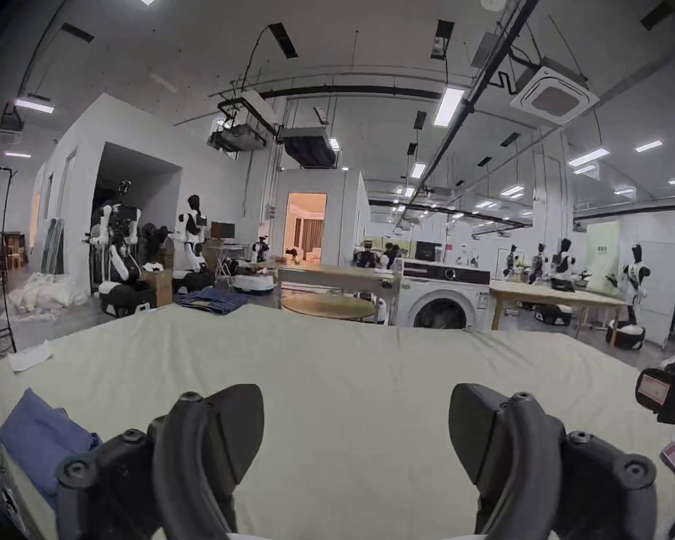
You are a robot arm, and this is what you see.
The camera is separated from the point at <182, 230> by 10.2 feet.
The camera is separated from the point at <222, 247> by 15.2 feet.
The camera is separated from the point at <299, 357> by 2.0 feet.
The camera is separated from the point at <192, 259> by 10.7 feet.
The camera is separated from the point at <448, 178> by 26.2 feet.
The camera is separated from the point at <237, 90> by 13.3 feet.
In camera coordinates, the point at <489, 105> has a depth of 14.4 feet.
